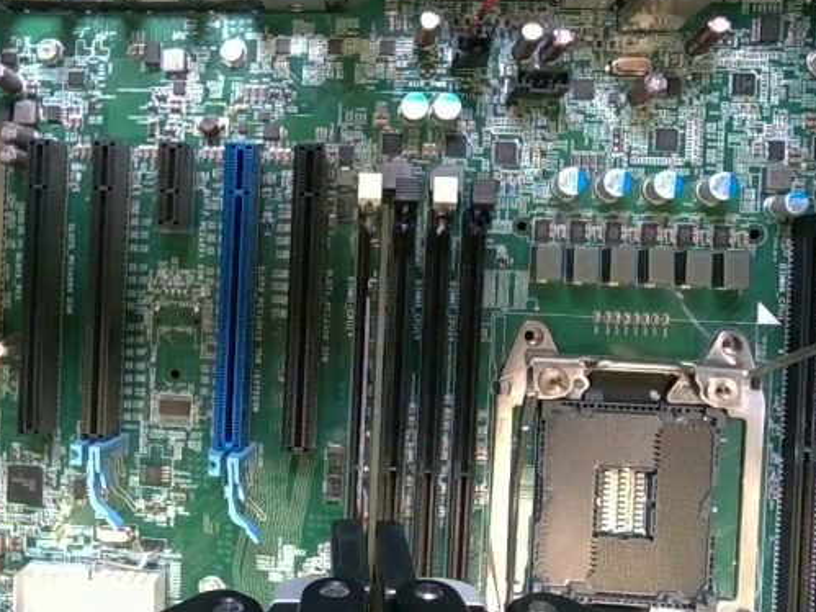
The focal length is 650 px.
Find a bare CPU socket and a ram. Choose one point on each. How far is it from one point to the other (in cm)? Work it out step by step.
Bare CPU socket: at (627, 503), depth ≈ 18.7 cm
Ram: at (365, 388), depth ≈ 19.3 cm
Difference in the image plane ≈ 8.3 cm
Depth difference = 19.3 − 18.7 = 0.6 cm
Distance = √(difference in the image plane² + depth difference²) = √(8.3² + 0.6²) = 8.3 cm
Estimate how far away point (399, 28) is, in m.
0.19
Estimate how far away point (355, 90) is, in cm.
19.5
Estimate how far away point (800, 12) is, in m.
0.18
